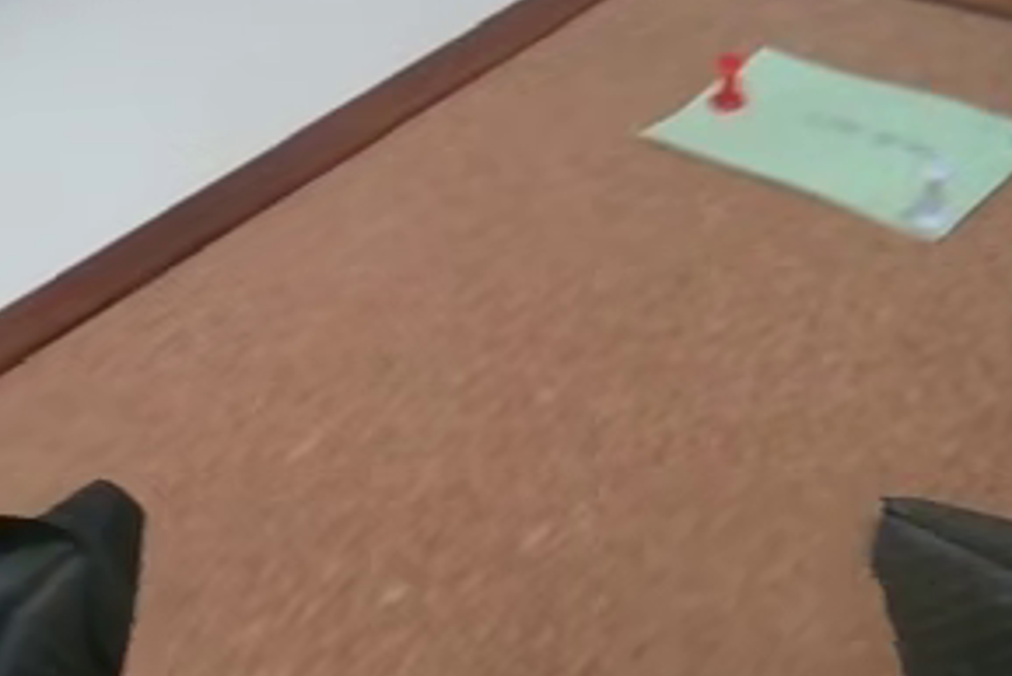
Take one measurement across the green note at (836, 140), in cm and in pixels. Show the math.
Real size ≈ 7.5 cm
Endpoints: (690, 101), (997, 185)
Size in the image = √((997 - 690)² + (185 - 101)²) = 318 px
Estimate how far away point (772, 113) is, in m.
0.320
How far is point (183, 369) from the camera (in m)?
0.278
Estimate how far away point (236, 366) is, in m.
0.276
